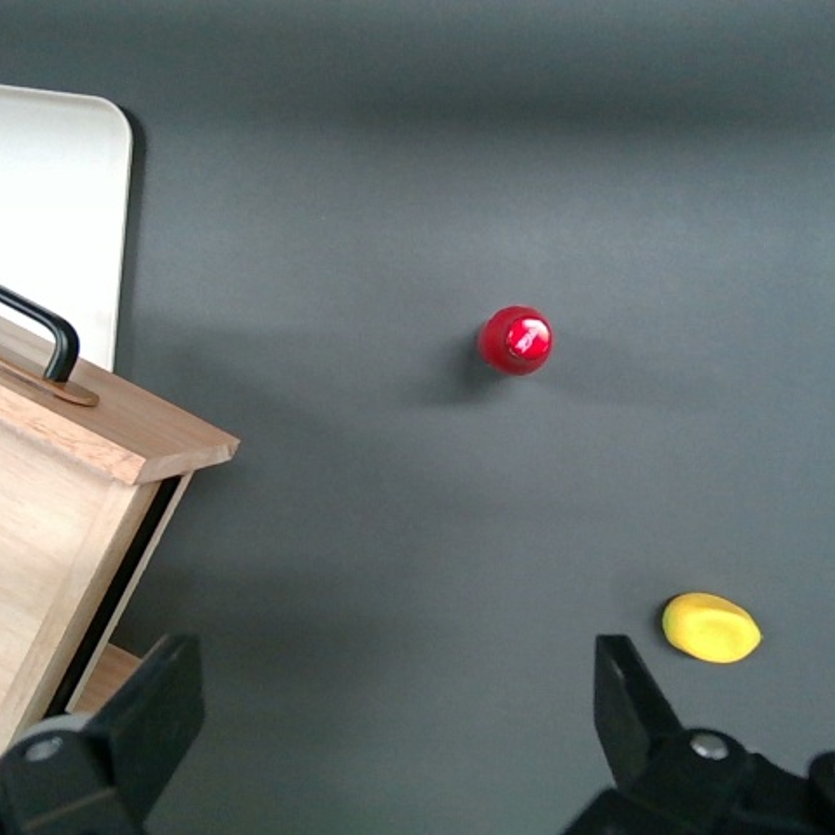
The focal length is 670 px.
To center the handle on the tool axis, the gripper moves 183 mm to the left and 67 mm up.
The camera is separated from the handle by 349 mm.
